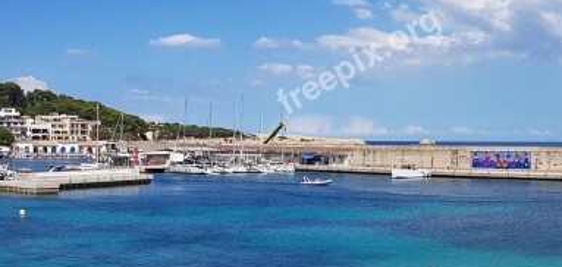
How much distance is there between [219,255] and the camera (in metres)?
43.8

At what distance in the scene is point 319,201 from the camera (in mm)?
77692

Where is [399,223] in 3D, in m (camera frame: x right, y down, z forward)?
(8.75, 6.67, 57.14)

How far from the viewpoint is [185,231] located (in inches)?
2164

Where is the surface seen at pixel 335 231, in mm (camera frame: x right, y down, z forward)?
(3754, 6688, 53714)

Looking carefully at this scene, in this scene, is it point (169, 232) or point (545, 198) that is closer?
point (169, 232)

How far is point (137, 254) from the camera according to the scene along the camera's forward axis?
146 feet

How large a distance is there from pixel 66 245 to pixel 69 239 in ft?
8.58

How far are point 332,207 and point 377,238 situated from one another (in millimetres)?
21788

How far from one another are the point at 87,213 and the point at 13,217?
6.07m

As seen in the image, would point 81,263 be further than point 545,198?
No

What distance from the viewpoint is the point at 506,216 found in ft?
198

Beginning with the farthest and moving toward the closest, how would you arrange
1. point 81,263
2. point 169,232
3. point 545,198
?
1. point 545,198
2. point 169,232
3. point 81,263

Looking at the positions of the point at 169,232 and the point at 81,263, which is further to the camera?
the point at 169,232

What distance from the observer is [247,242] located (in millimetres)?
48875

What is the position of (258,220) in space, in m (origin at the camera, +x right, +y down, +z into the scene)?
(-1.59, 6.72, 61.27)

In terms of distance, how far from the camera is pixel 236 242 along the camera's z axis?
161ft

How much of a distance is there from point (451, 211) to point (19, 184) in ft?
147

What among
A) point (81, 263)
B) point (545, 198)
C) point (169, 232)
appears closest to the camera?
point (81, 263)

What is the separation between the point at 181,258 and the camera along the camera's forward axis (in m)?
42.9

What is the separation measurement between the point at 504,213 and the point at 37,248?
3561cm

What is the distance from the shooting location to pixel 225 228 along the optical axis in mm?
56640

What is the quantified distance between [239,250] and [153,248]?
16.3ft
